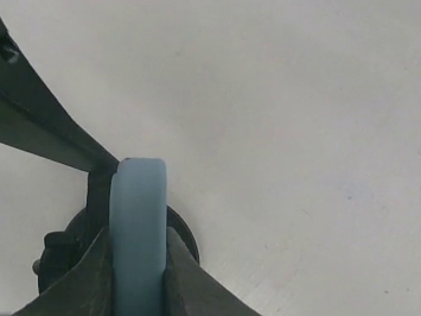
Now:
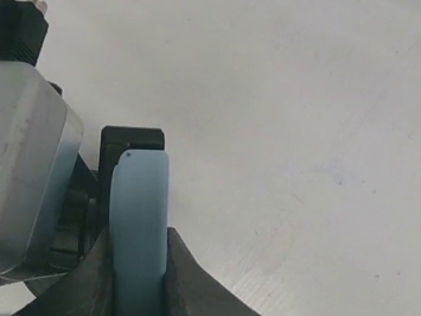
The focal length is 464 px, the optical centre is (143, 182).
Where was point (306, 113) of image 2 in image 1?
[316, 127]
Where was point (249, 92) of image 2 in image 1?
[259, 105]
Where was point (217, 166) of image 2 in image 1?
[227, 180]
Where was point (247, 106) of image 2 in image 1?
[257, 119]
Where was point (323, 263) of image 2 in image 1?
[332, 278]
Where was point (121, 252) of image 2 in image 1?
on the gripper
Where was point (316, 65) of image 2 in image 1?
[325, 80]
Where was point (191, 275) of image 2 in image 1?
on the gripper
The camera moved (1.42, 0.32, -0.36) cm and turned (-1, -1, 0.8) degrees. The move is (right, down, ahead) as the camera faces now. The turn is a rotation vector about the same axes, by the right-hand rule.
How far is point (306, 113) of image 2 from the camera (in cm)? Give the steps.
Match in image 1: (316, 127)
Lens distortion: small
Without the rotation = (316, 127) rotated by (1, 1, -0.8) degrees = (325, 116)
Disparity in x = 325 - 306 = 19 px
Pixels from centre = 325 - 143 = 182 px
Depth = (focal length * move right - pixels from centre * move ahead) / disparity = (464 * 1.42 - 182 * (-0.36)) / 19 = (658.88 - (-65.52)) / 19 = 724.4 / 19 = 38.1 cm
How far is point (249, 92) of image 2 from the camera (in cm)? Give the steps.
Match in image 1: (259, 105)
Lens distortion: small
Without the rotation = (259, 105) rotated by (1, 1, -0.8) degrees = (267, 95)
Disparity in x = 267 - 249 = 18 px
Pixels from centre = 267 - 143 = 124 px
Depth = (focal length * move right - pixels from centre * move ahead) / disparity = (464 * 1.42 - 124 * (-0.36)) / 18 = (658.88 - (-44.64)) / 18 = 703.52 / 18 = 39.1 cm
